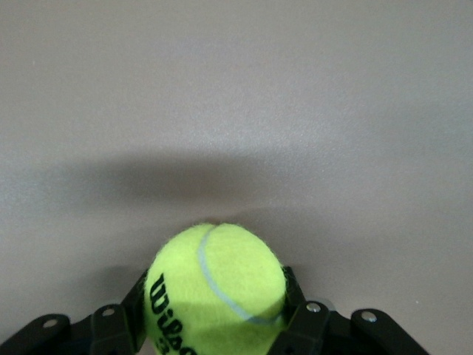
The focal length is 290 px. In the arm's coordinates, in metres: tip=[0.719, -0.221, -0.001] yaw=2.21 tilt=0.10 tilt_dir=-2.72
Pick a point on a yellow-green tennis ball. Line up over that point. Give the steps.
Yellow-green tennis ball: pixel (214, 291)
Spot straight below the gripper: (219, 282)
Offset right in the image ≈ 0.000 m
Offset up in the image ≈ 0.015 m (measured parallel to the ground, though from here the point appears below the landing spot)
Image right, in the arm's axes = (cos(yaw), sin(yaw)) = (cos(2.21), sin(2.21)) = (-0.597, 0.803)
Image up, in the arm's axes = (-sin(yaw), cos(yaw)) = (-0.803, -0.597)
Move = offset right × image right + offset up × image up = 0.000 × (-0.597, 0.803) + 0.015 × (-0.803, -0.597) = (-0.012, -0.009) m
New position = tip + move = (0.719, -0.221) + (-0.012, -0.009) = (0.707, -0.230) m
Length of the move = √((-0.012)² + (-0.009)²) = 0.015 m
Lined up before moving (within 0.02 m)? 0.015 < 0.02, so yes
